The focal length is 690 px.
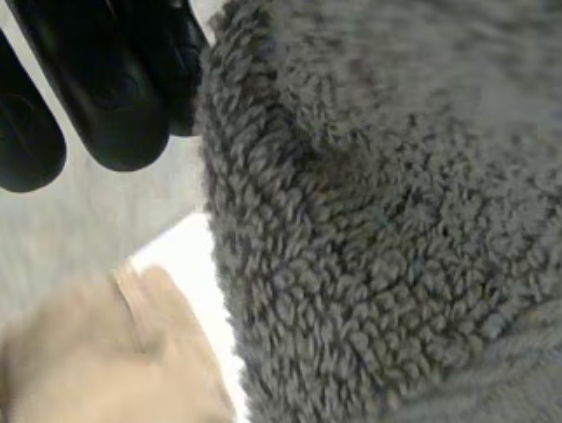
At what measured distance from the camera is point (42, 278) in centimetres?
63.5

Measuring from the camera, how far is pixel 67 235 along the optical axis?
0.639 meters

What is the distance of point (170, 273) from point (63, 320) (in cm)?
18.2

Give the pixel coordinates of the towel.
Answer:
(482, 191)

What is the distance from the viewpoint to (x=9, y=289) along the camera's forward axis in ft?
2.045

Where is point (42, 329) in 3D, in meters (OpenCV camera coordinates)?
(-0.139, 0.069, 0.391)

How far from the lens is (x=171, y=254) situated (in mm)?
617

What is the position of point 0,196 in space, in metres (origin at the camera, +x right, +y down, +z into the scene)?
(-0.258, -0.013, 0.608)

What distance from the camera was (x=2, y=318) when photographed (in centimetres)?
62.4

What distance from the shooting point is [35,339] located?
1.277ft

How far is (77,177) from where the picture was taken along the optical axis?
0.635 metres

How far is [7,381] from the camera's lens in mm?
374
